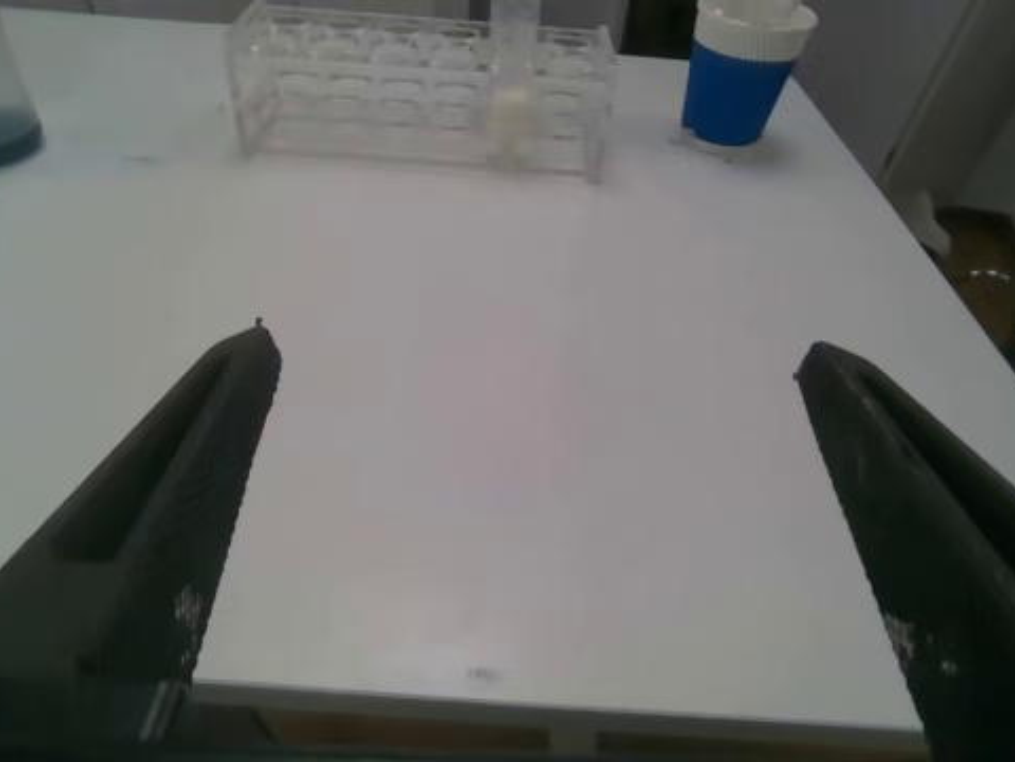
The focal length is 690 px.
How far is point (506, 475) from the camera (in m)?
0.278
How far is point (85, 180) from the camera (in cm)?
41.9
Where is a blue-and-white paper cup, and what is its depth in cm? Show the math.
Pixel: (747, 51)
Edge pixels: (690, 66), (786, 82)
Span in pixels = sqrt((786 - 690)^2 + (82 - 66)^2) = 97 px
Physical span: about 6.4 cm
Depth = focal length * physical span / span in pixels = 690 * 6.4 / 97 = 45.5 cm
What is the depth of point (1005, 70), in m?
1.471
